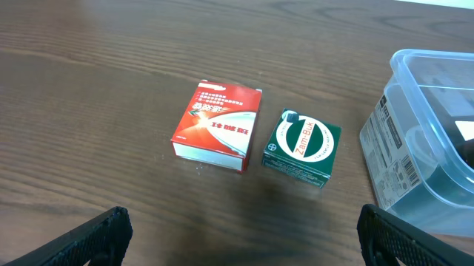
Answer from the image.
Is the dark green ointment box at <301, 145> within 4 cm of the gripper's line of approach? True or false?
false
how much to nudge the hand left or right for the container at <417, 132>
Measure in centimetres.
right: 12.2 cm
Are the gripper and the red box at <211, 139> aligned to within 2 cm? True or false?
false
What advance is still needed to bring the fingertips level with the dark green ointment box at <301, 145>? Measure in centimetres.
roughly 12.8 cm
